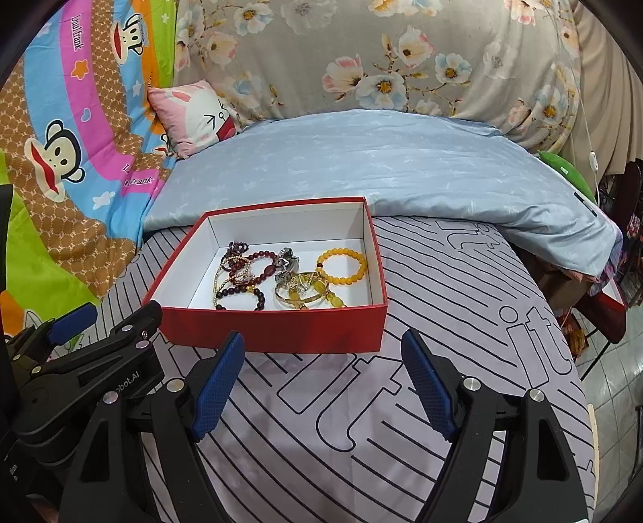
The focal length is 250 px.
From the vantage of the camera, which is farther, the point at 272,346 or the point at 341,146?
the point at 341,146

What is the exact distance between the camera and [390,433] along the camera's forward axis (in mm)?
159

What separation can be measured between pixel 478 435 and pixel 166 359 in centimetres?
28.2

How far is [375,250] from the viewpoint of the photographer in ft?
0.75

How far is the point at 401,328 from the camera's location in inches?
9.10

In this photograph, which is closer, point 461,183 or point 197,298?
point 197,298

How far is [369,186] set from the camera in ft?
1.29

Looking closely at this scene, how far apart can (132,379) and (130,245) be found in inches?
17.68

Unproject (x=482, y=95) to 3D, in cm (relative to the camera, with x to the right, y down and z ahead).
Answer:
(68.7, -75.3, 70.5)

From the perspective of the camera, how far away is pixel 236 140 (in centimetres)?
81.8

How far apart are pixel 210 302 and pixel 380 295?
0.20m

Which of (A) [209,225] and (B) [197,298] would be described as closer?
(B) [197,298]

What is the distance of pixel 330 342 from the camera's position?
0.675 feet

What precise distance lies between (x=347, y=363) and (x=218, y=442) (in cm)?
13.7

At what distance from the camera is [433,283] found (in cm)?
26.9

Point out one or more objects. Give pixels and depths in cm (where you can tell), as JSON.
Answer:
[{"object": "tiled floor", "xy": [615, 382]}, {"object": "small pink pillow", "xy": [192, 112], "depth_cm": 70.5}, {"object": "orange bead bracelet", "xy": [341, 265]}, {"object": "folded light blue quilt", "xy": [381, 161], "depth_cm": 50.1}, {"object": "red box", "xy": [273, 327], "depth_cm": 19.3}, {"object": "colourful monkey-print blanket", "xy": [60, 140]}]

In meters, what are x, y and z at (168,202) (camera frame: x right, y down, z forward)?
(-0.335, -0.147, 0.450)

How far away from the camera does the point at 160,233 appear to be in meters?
0.43
